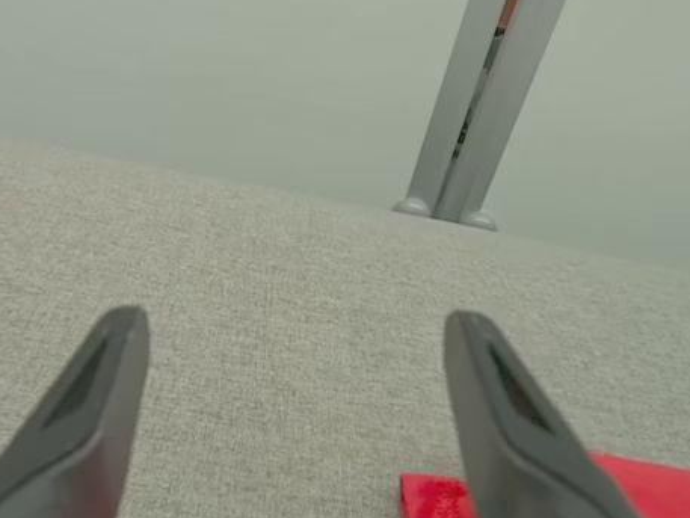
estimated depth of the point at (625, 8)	66.3 centimeters
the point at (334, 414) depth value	24.6 centimeters
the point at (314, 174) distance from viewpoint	72.3 centimeters
